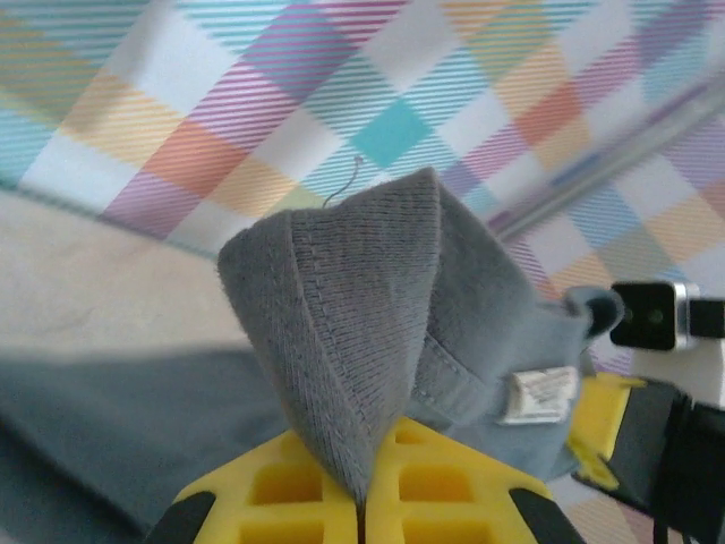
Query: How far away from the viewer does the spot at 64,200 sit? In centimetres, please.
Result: 49.9 cm.
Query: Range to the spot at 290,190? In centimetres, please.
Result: 60.8 cm, roughly.
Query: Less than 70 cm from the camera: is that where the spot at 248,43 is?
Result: Yep.
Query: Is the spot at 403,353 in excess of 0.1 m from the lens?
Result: Nope.
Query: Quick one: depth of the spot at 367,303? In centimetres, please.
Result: I'd estimate 7.4 cm.
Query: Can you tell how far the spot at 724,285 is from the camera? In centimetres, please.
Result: The spot at 724,285 sits about 66.5 cm away.
